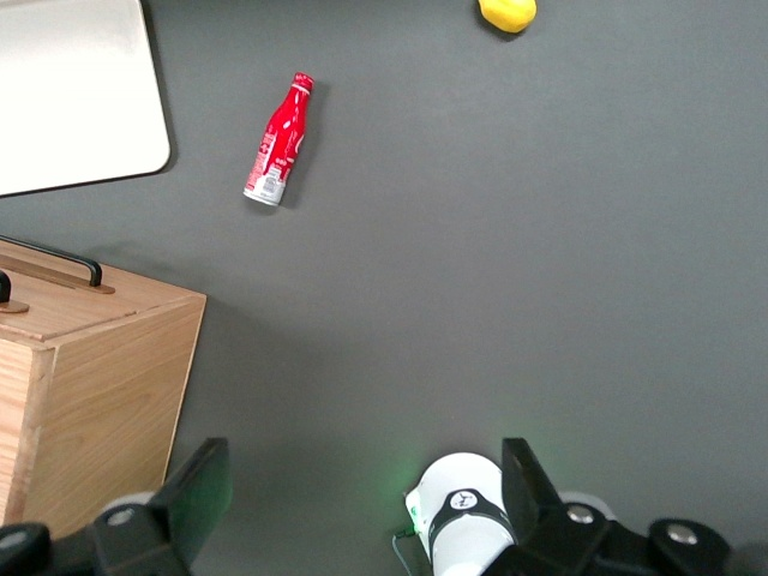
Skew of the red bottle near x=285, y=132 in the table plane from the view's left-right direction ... 70 degrees
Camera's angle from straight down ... 8 degrees
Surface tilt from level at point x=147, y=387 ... 89 degrees
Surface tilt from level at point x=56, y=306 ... 90 degrees
